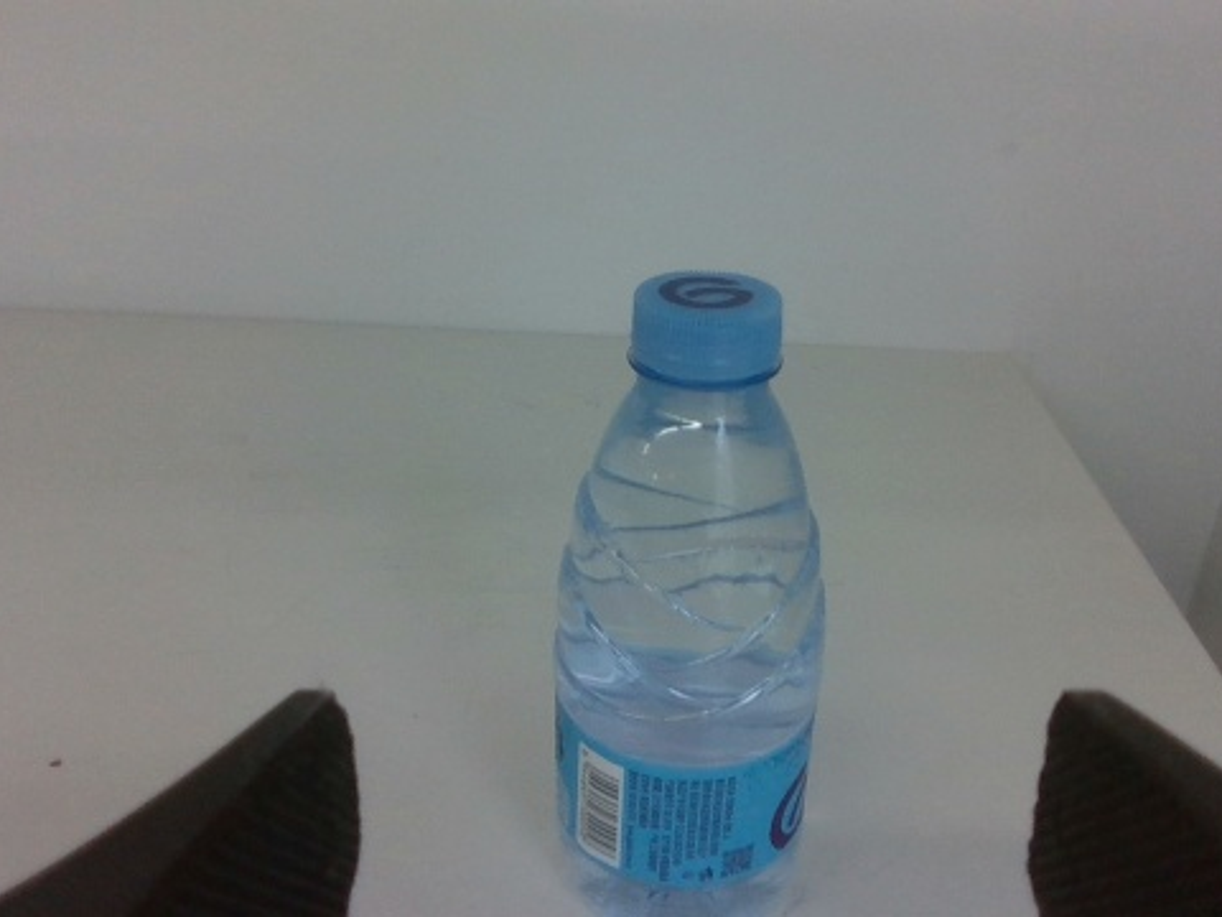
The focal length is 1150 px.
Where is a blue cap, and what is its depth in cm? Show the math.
Position in the image: (703, 314)
Opposite edges: (632, 329), (780, 329)
Size in the image = 780 − 632 = 148 px
Actual size ≈ 3.0 cm
Depth = focal length × actual size / size in the image = 1150 × 3.0 / 148 = 23.3 cm
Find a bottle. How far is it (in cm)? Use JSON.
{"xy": [691, 594], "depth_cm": 24.0}
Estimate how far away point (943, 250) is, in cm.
62.3
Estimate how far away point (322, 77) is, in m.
0.583
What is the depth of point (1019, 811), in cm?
33.0
